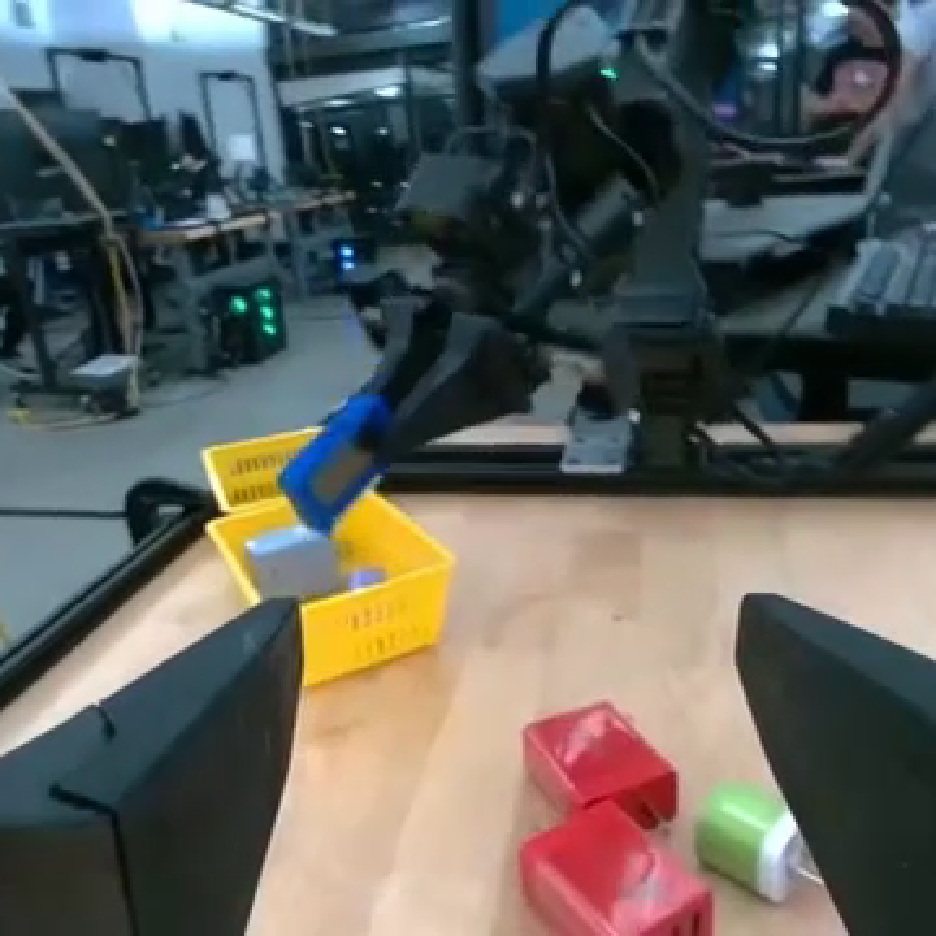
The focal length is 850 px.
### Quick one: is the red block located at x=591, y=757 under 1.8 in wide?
No

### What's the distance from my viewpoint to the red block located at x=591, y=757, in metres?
0.358 m

